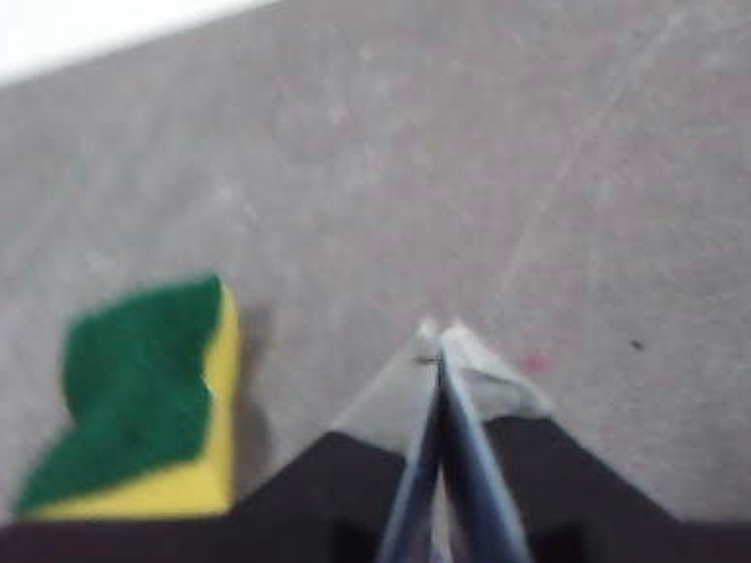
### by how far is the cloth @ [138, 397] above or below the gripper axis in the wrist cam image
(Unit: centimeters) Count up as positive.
-11.1

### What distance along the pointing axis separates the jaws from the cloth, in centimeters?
14.8

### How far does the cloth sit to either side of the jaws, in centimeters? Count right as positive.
-10.7

